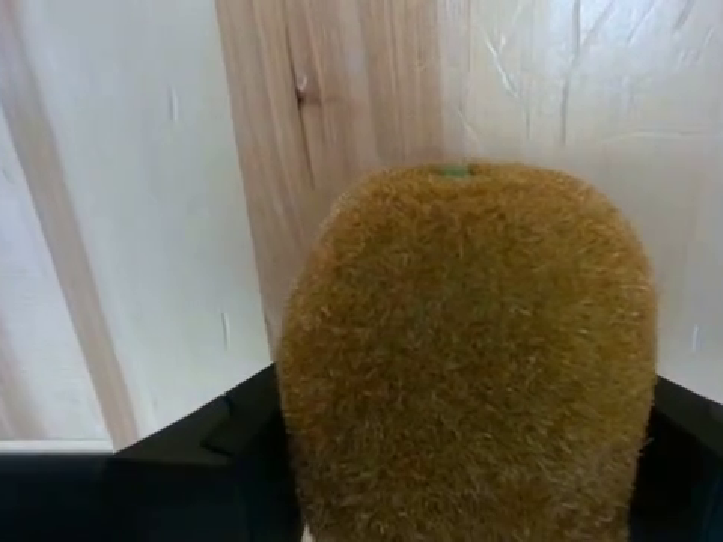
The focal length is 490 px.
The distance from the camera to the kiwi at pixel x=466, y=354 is 6.5cm.
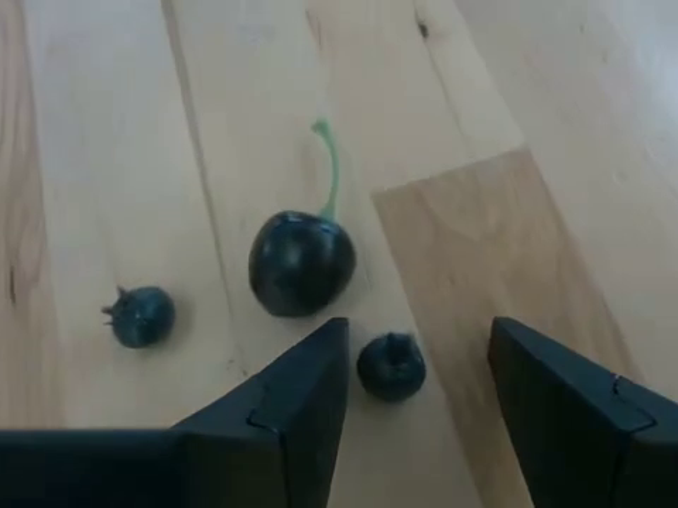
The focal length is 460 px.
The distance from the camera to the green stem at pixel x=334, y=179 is 12.7cm.
